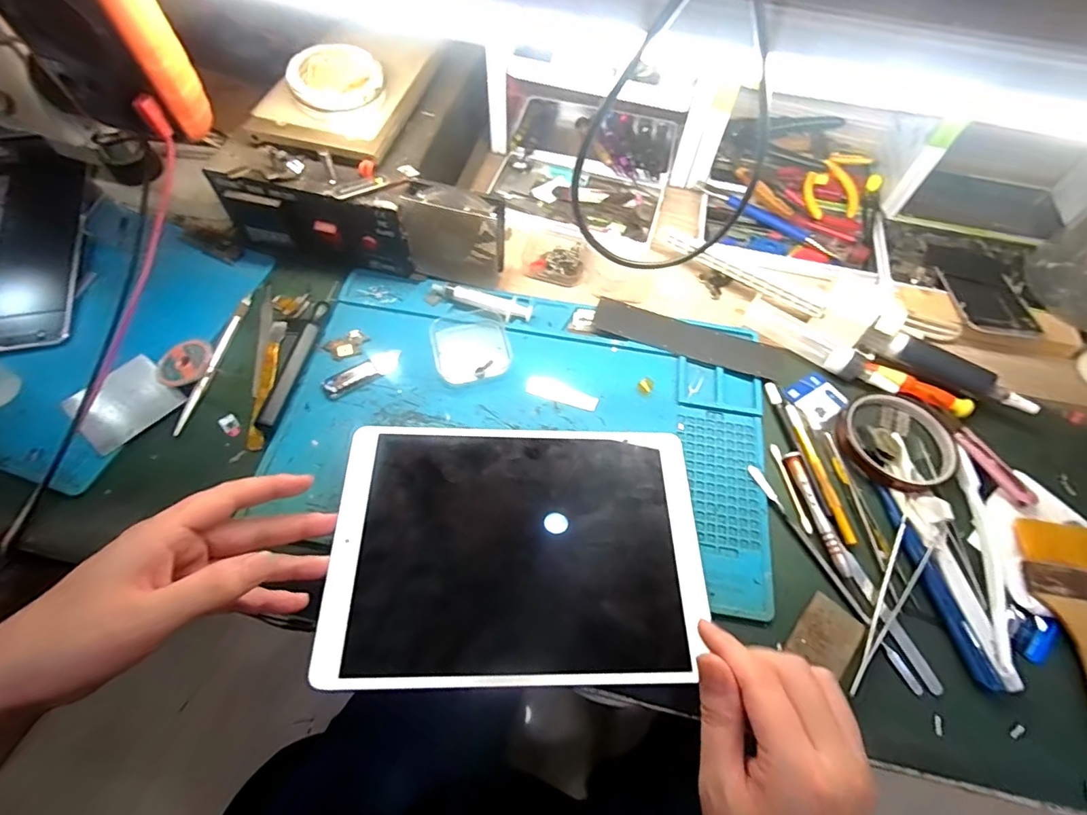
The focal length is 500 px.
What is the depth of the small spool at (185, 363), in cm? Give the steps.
Endpoints: (157, 364), (209, 364)
Real size ≈ 4.2 cm
Size in the image = 209 − 157 = 52 px
Depth = focal length × real size / size in the image = 500 × 4.2 / 52 = 40.4 cm
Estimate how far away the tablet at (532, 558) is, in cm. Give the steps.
Endpoints: (320, 596), (708, 596)
Real size ≈ 26.7 cm
Size in the image = 708 − 320 = 388 px
Depth = focal length × real size / size in the image = 500 × 26.7 / 388 = 34.4 cm
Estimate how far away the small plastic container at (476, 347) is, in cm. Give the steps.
Endpoints: (432, 351), (511, 351)
Real size ≈ 6.7 cm
Size in the image = 511 − 432 = 79 px
Depth = focal length × real size / size in the image = 500 × 6.7 / 79 = 42.4 cm
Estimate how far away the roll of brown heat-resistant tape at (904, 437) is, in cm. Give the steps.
Endpoints: (839, 442), (956, 443)
Real size ≈ 9.5 cm
Size in the image = √((956 − 839)² + (443 − 442)²) = 117 px
Depth = focal length × real size / size in the image = 500 × 9.5 / 117 = 40.6 cm
